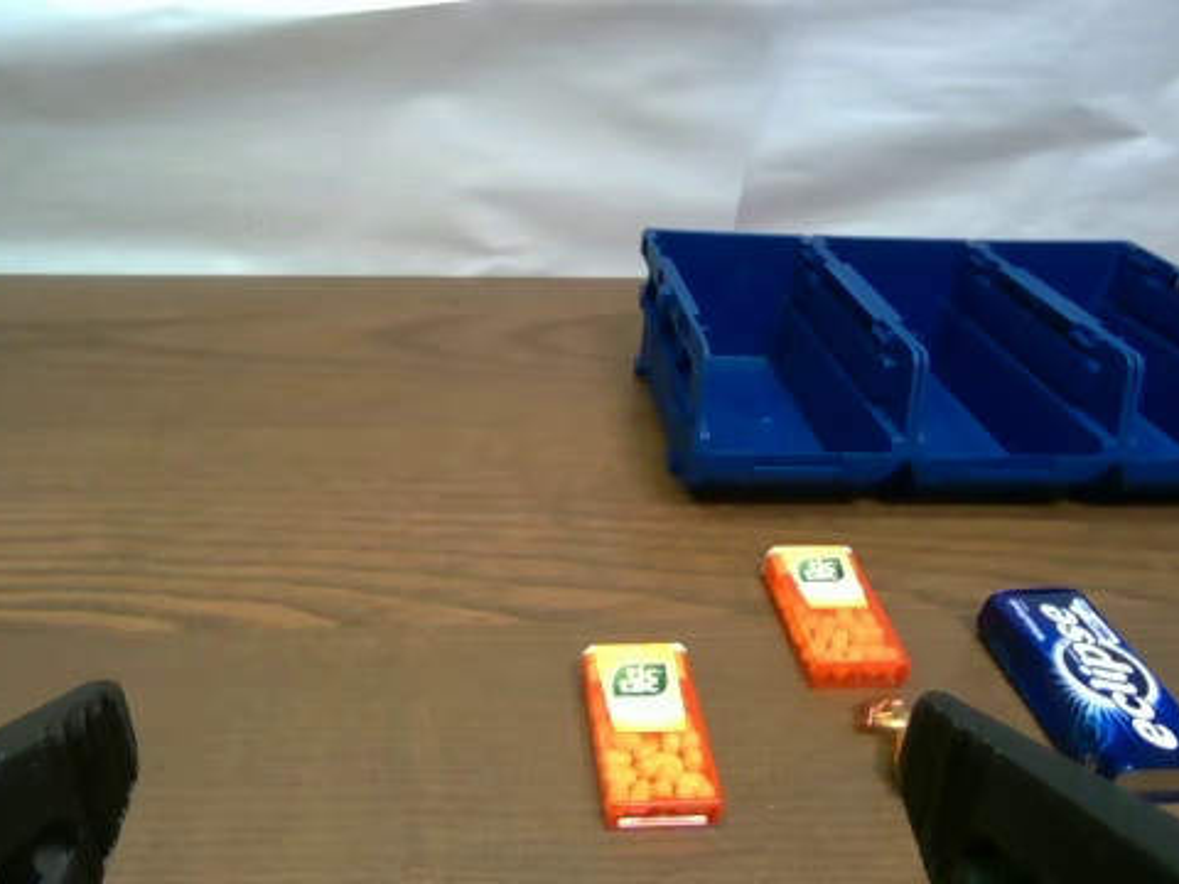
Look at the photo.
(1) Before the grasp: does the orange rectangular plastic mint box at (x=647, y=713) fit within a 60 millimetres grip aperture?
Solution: Yes.
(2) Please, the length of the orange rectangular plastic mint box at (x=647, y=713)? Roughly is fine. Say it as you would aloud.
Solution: Sixty-four millimetres.
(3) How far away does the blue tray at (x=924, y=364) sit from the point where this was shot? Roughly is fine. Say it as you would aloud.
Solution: Three hundred fifty-two millimetres.
